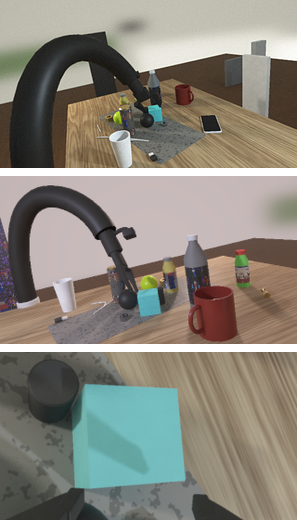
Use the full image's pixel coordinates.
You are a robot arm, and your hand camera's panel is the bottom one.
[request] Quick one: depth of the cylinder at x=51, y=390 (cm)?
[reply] Somewhere near 17.4 centimetres.
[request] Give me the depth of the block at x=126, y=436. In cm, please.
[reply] I'd estimate 17.7 centimetres.
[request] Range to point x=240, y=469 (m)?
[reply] Around 0.281 metres.
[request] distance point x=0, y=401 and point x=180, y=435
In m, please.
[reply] That's roughly 0.131 metres.
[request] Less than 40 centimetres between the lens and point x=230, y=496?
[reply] yes
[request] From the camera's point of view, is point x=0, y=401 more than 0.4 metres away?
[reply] no
